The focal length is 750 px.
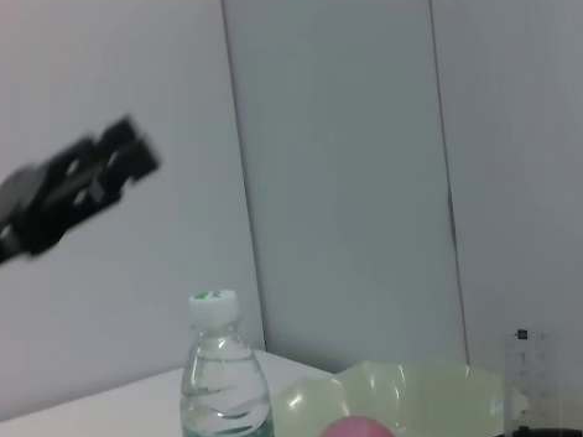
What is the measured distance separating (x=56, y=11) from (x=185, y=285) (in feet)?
1.198

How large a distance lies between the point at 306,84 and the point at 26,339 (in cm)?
43.6

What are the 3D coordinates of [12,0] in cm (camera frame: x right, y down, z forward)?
(-30.9, -24.3, 83.8)

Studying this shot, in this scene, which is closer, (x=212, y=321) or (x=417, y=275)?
(x=212, y=321)

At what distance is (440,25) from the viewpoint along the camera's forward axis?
0.650 meters

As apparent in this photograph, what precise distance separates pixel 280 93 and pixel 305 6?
4.48 inches

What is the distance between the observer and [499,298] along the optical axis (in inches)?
25.56

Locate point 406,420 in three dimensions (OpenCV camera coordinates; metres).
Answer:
(0.102, 0.178, 0.667)

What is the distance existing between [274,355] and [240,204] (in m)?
0.203

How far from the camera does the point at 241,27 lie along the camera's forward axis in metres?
0.936

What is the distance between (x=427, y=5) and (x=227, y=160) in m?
0.401

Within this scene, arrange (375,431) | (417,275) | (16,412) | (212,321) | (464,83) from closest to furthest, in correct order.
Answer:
(212,321) < (375,431) < (464,83) < (417,275) < (16,412)

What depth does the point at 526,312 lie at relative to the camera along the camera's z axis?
62.7 cm

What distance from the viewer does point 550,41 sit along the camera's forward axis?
22.00 inches

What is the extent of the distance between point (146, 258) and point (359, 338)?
28.8 centimetres

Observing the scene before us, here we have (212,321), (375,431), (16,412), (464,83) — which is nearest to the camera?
(212,321)

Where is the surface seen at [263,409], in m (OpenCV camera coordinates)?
(-0.018, 0.124, 0.490)

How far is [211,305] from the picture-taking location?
0.475 meters

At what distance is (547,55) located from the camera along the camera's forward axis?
0.562 metres

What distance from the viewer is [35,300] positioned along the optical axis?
0.876m

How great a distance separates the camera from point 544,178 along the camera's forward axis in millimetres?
586

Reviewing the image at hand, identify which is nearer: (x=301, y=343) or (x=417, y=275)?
(x=417, y=275)

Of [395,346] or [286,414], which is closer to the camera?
[286,414]
